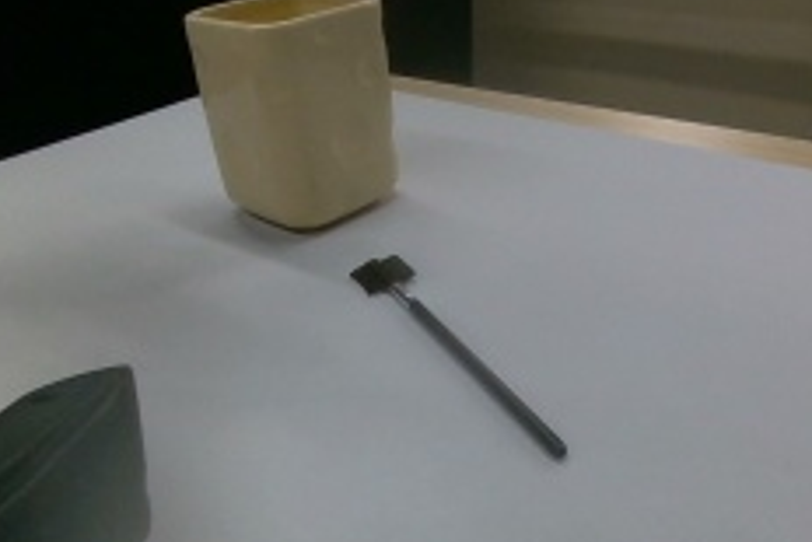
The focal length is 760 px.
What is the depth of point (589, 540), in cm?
22.3
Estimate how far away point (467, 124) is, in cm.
54.6
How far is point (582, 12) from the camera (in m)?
1.571
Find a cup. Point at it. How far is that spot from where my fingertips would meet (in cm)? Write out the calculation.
Where the fingertips would meet: pixel (499, 385), depth ≈ 11.2 cm
Cup: pixel (288, 43), depth ≈ 35.8 cm
Forward = object depth - fingertip depth = 35.8 - 11.2 = 24.6 cm
Right of the fingertips ≈ -8.0 cm
Down from the fingertips ≈ -14.7 cm
Total distance = √(forward² + right² + down²) = √(24.6² + (-8.0)² + (-14.7)²) = 29.8 cm
